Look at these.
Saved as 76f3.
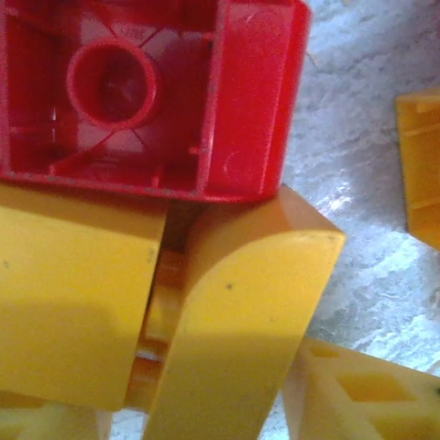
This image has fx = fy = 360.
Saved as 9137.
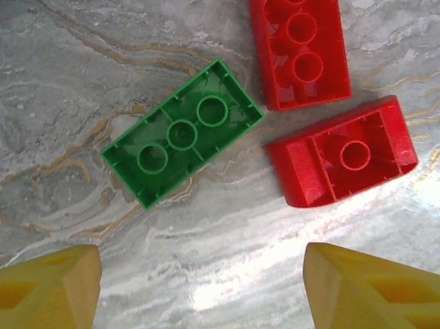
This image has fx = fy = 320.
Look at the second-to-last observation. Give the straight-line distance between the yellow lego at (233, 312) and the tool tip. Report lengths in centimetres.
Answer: 4.5 centimetres from the fingertips.
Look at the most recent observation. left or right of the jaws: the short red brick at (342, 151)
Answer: right
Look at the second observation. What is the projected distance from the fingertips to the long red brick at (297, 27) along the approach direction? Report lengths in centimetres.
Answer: Something like 7.3 centimetres.
